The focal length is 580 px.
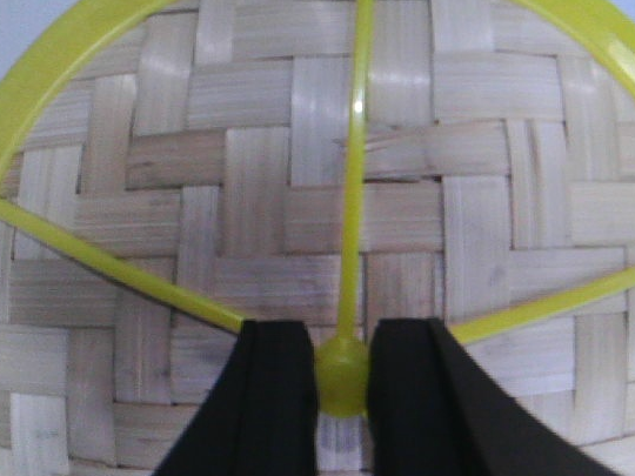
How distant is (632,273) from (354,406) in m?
0.075

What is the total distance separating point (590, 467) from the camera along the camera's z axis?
7.3 centimetres

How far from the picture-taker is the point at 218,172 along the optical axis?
13.6 centimetres

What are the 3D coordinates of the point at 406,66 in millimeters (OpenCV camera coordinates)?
(22, -42, 138)

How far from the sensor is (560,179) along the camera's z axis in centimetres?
13.5

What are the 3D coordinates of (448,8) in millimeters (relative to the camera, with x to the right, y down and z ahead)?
(33, -58, 144)

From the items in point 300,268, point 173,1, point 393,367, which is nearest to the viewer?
point 393,367

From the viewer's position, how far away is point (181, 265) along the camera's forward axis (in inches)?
5.28

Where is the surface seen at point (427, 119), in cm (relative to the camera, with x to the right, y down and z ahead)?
(2.6, -2.8, 13.5)

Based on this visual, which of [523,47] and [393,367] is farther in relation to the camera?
[523,47]

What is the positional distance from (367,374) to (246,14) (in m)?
0.094

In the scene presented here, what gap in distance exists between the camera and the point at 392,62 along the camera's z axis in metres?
0.138

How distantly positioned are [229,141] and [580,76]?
8.9 cm

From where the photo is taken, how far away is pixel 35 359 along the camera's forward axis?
0.454 feet

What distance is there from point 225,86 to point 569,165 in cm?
8.5

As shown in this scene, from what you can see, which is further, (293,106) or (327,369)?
(293,106)

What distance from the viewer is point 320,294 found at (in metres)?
0.130

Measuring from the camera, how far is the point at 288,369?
97mm

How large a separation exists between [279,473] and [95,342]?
72mm

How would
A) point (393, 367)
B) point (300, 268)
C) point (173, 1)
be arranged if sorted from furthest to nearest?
point (173, 1)
point (300, 268)
point (393, 367)

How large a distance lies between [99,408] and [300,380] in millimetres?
61

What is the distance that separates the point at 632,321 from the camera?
0.135 metres

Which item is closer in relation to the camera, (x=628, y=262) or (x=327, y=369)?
(x=327, y=369)
